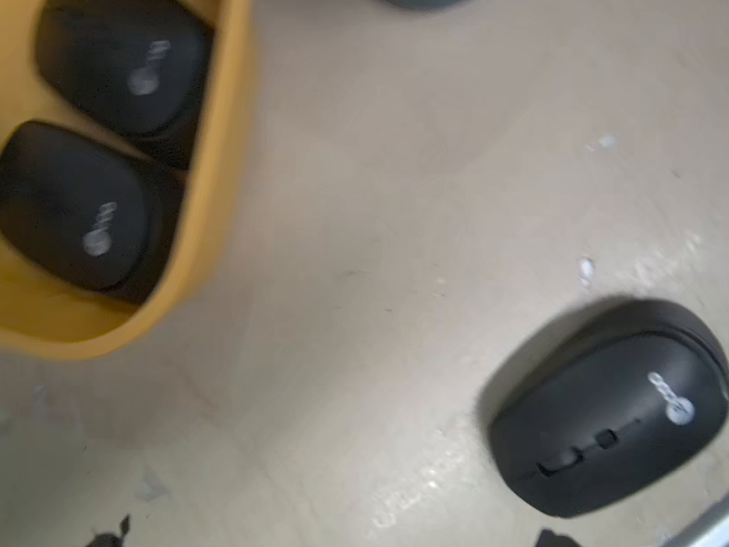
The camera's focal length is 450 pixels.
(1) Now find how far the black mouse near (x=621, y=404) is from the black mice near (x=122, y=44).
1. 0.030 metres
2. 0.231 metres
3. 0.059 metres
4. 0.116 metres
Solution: 2
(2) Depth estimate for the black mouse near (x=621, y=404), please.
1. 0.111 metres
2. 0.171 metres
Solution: 2
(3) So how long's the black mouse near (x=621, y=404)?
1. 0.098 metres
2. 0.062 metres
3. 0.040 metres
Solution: 1
